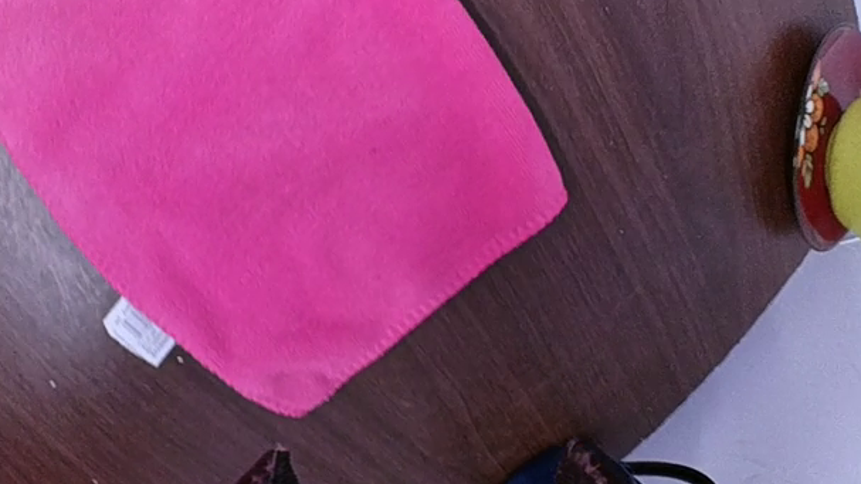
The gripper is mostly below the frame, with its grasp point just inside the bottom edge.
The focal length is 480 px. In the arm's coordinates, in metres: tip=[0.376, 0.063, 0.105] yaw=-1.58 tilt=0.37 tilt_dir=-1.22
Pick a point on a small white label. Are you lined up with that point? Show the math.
Small white label: at (138, 330)
Going straight down, the gripper lands at: (345, 310)
Error right in the image ≈ -0.076 m
Error up in the image ≈ 0.002 m
Image right, in the arm's axes = (cos(yaw), sin(yaw)) = (cos(-1.58), sin(-1.58)) = (-0.009, -1.000)
Image up, in the arm's axes = (-sin(yaw), cos(yaw)) = (1.000, -0.009)
Move = error right × image right + error up × image up = -0.076 × (-0.009, -1.000) + 0.002 × (1.000, -0.009) = (0.003, 0.076) m
Target = tip + move = (0.376, 0.063) + (0.003, 0.076) = (0.379, 0.139) m
Length of the move = √(0.003² + 0.076²) = 0.076 m
Lined up (within 0.02 m)? 0.076 ≥ 0.02, so no
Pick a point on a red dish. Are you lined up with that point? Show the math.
Red dish: at (819, 136)
Going straight down, the gripper lands at: (345, 310)
Error right in the image ≈ 0.306 m
Error up in the image ≈ 0.057 m
Image right, in the arm's axes = (cos(yaw), sin(yaw)) = (cos(-1.58), sin(-1.58)) = (-0.009, -1.000)
Image up, in the arm's axes = (-sin(yaw), cos(yaw)) = (1.000, -0.009)
Move = error right × image right + error up × image up = 0.306 × (-0.009, -1.000) + 0.057 × (1.000, -0.009) = (0.054, -0.307) m
Target = tip + move = (0.376, 0.063) + (0.054, -0.307) = (0.430, -0.244) m
Length of the move = √(0.054² + (-0.307)²) = 0.312 m
Lined up (within 0.02 m)? 0.312 ≥ 0.02, so no
